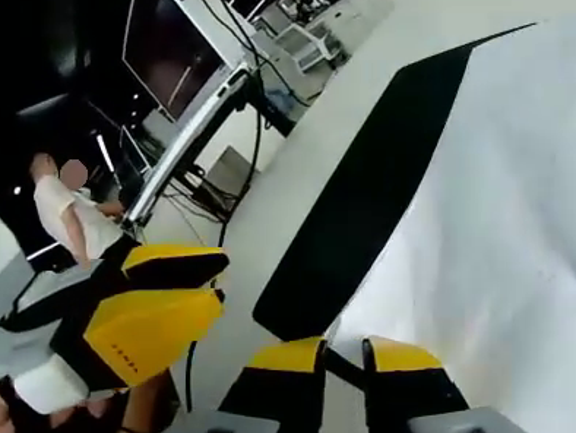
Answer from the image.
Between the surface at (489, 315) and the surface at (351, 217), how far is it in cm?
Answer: About 13 centimeters
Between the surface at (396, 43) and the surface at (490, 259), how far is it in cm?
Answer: About 43 centimeters
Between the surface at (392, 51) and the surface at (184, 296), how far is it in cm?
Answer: About 45 centimeters
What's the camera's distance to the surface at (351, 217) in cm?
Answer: About 22 centimeters
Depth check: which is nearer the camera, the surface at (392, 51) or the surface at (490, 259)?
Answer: The surface at (490, 259)
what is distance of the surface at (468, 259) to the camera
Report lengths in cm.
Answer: About 12 centimeters
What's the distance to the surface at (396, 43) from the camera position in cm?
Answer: About 41 centimeters
